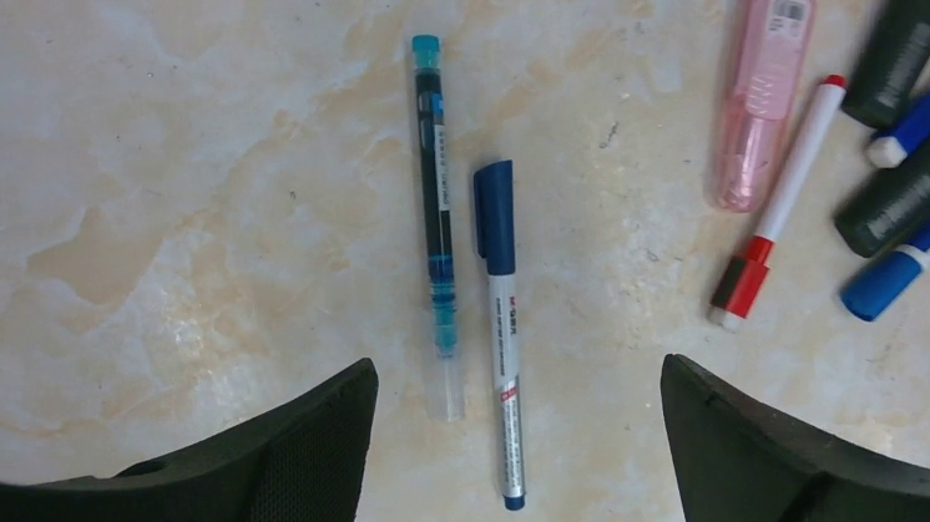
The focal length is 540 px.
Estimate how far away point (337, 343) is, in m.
0.20
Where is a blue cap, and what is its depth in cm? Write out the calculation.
Location: (493, 180)
Edge pixels: (492, 164), (496, 274)
Apparent span = sqrt((496 - 492)^2 + (274 - 164)^2) = 110 px
Real span: about 4.0 cm
Depth = focal length * real span / apparent span = 540 * 4.0 / 110 = 19.6 cm
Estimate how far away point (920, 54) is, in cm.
21.3
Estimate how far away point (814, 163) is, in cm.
22.9
